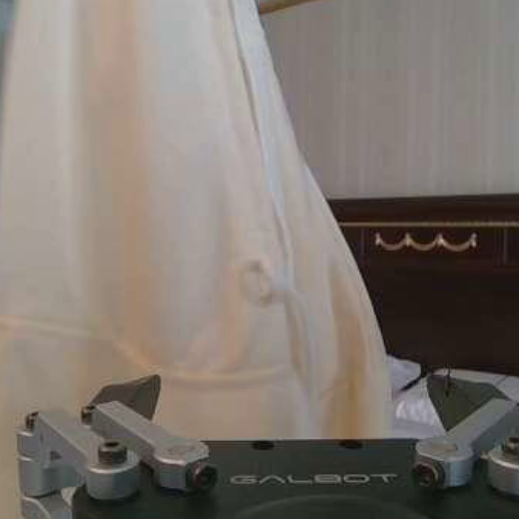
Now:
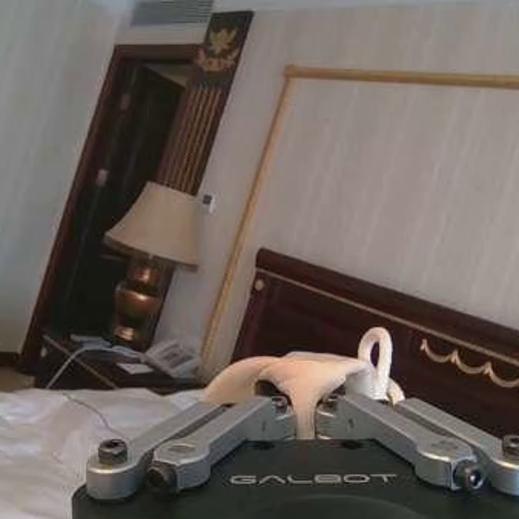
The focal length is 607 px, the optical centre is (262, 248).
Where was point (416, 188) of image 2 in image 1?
[330, 98]
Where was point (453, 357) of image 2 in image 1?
[407, 240]
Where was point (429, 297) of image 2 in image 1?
[370, 194]
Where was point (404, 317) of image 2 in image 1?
[354, 219]
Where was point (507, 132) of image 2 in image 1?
[396, 19]
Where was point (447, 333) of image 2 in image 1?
[396, 221]
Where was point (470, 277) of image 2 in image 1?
[402, 162]
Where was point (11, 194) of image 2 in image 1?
out of view
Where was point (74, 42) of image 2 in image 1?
out of view
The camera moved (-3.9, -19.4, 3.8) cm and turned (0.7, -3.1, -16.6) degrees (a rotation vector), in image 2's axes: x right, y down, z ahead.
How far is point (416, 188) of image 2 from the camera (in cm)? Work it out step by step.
In image 1: (330, 98)
Lens distortion: small
Corrected for the turn = (330, 98) rotated by (-0.7, 3.1, 16.6) degrees = (402, 135)
Parallax in y = 135 - 188 = -53 px
Pixels from centre = 135 - 248 = -113 px
Depth = (focal length × move down - pixels from centre × move ahead) / parallax = (607 × (-19.4) - (-113) × 3.8) / (-53) = (-11775.8 - (-429.4)) / (-53) = -11346.4 / (-53) = 214.1 cm
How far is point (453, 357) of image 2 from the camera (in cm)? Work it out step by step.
In image 1: (407, 240)
Lens distortion: small
Corrected for the turn = (407, 240) rotated by (-0.7, 3.1, 16.6) degrees = (437, 294)
Parallax in y = 294 - 357 = -63 px
Pixels from centre = 294 - 248 = 46 px
Depth = (focal length × move down - pixels from centre × move ahead) / parallax = (607 × (-19.4) - 46 × 3.8) / (-63) = (-11775.8 - 174.8) / (-63) = -11950.6 / (-63) = 189.7 cm
